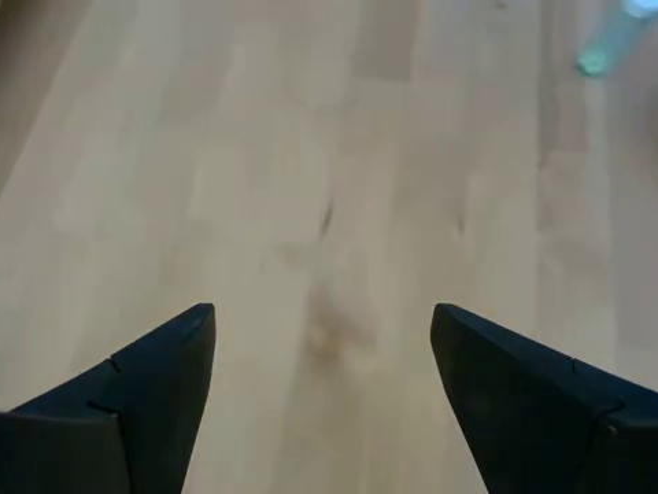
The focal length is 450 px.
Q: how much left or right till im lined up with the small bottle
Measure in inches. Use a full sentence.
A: To line the gripper up with the small bottle, it needs to move 8.5 inches right.
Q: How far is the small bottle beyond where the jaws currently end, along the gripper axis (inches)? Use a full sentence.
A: Moving straight along its axis, the tool tip reaches the level of the small bottle after 9.0 inches.
